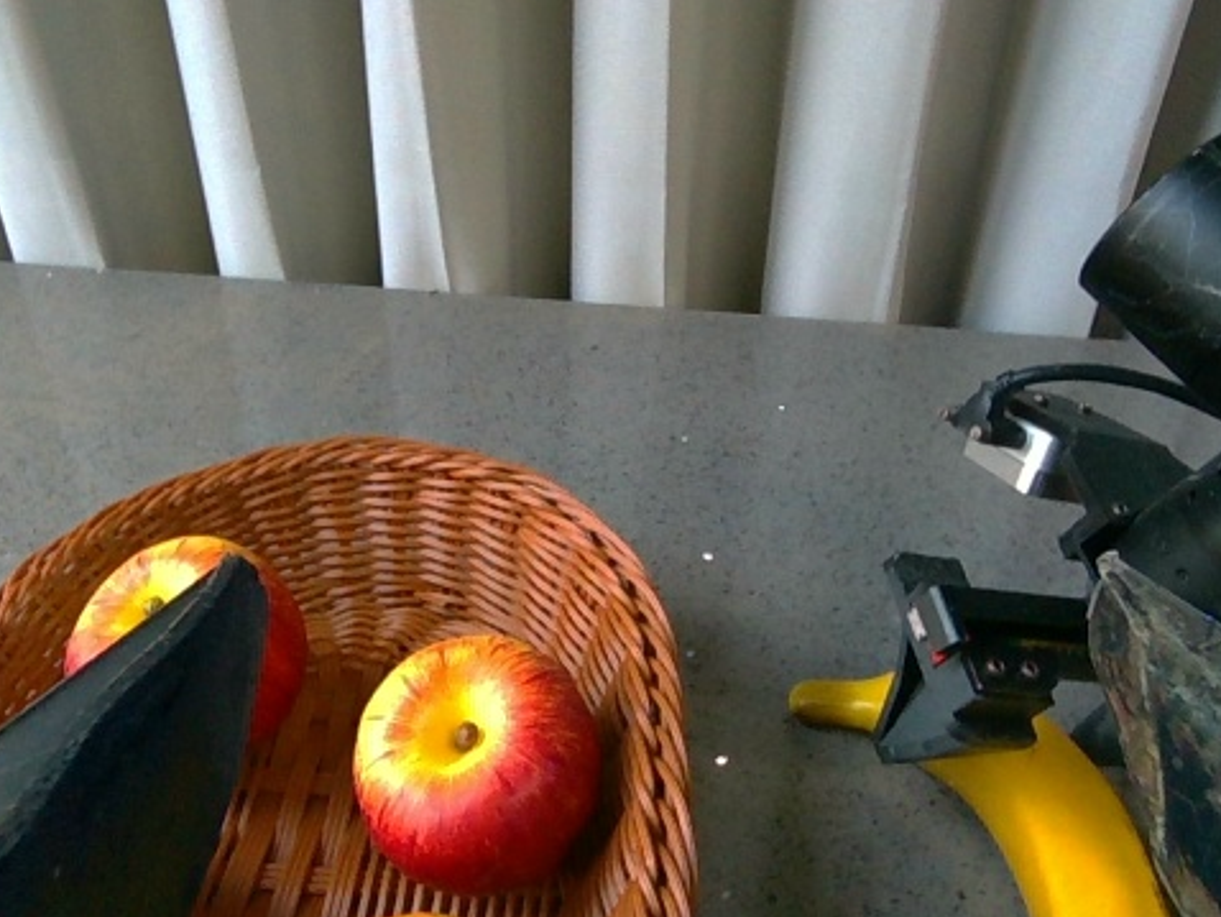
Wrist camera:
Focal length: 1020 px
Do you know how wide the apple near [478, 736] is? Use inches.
Close to 2.7 inches.
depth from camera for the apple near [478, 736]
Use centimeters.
Estimated at 28.2 centimeters.
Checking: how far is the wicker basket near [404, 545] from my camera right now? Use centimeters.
Around 41.1 centimeters.
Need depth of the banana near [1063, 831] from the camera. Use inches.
11.9 inches or so.
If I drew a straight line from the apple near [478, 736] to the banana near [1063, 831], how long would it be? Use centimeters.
Straight line: 17.8 centimeters.
